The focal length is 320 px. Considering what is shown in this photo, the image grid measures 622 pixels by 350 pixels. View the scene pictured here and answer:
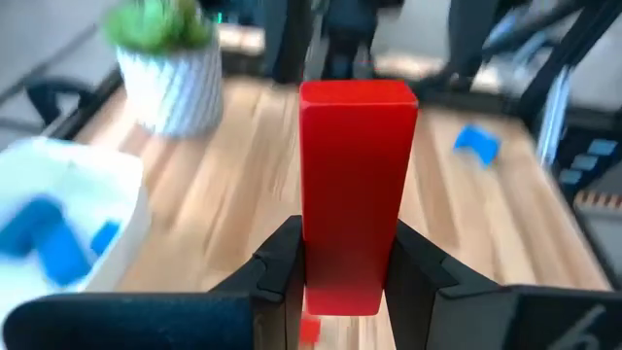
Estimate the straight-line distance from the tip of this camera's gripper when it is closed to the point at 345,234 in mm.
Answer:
25

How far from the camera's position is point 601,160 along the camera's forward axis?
2.092ft

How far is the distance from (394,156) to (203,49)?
40.5 cm

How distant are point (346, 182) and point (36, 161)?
1.322 feet

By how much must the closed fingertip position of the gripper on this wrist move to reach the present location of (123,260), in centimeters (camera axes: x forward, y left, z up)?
(21.5, 20.7, -6.6)

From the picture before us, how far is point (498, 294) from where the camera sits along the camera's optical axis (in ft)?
0.153

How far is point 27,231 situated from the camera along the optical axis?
12.54 inches

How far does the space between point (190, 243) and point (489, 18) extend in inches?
14.10

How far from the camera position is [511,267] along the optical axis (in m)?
0.389

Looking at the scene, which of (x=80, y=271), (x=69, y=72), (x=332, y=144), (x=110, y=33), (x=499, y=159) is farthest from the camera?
(x=69, y=72)

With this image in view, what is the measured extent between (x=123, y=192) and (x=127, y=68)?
0.159 metres

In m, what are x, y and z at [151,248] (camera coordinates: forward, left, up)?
(0.355, 0.184, -0.080)

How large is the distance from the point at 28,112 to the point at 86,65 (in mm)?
537

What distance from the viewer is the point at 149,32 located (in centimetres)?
37.5

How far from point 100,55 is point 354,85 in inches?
109.95

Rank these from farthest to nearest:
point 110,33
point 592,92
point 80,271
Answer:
point 592,92, point 110,33, point 80,271

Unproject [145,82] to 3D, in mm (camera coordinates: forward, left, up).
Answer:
(400, 215, 123)

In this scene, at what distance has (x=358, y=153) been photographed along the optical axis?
7.1cm

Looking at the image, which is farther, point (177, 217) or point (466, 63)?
point (177, 217)

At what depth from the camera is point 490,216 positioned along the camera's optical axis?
1.444 feet

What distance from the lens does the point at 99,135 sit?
0.456m

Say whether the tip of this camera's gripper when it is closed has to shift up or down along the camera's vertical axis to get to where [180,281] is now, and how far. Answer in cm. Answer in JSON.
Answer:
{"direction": "down", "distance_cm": 9.1}

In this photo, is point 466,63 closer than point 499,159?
Yes

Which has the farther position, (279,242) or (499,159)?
(499,159)

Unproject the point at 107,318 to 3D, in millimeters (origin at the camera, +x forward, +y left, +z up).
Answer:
(34, 23, -16)

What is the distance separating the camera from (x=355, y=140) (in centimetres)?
6.9

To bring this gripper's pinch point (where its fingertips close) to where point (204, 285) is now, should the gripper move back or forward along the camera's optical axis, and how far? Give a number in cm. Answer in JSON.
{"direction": "forward", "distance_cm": 22.5}
